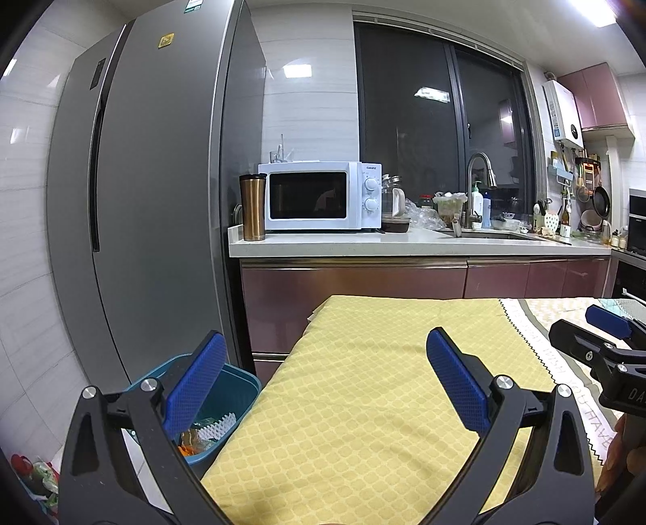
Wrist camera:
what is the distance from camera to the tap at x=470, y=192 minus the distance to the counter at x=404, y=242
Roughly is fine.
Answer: 18 inches
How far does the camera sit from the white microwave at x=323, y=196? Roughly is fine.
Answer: 34 inches
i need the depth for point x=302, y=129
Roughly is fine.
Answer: 45 inches
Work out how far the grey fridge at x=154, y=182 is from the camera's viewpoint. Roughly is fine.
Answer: 20 inches
